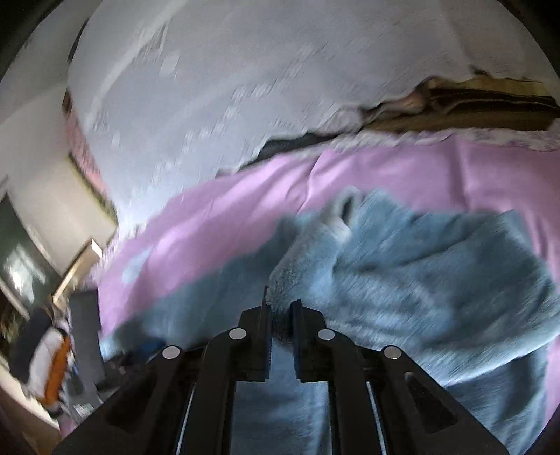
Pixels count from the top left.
Between pixel (269, 387) and pixel (194, 250), the one lying at greater depth is pixel (194, 250).
In this image, the depth of the jacket near (403, 280) is roughly 16.4 centimetres.
Measured from the camera, pixel (116, 277) is 50.1 centimetres away.
The z-distance from the camera to pixel (424, 327) is 12.6 centimetres.
The depth of pixel (416, 150) is 25.9 centimetres.
The depth of pixel (429, 156) is 24.0 centimetres.
From the viewpoint of this photo, pixel (305, 336) is 8.2 centimetres away.
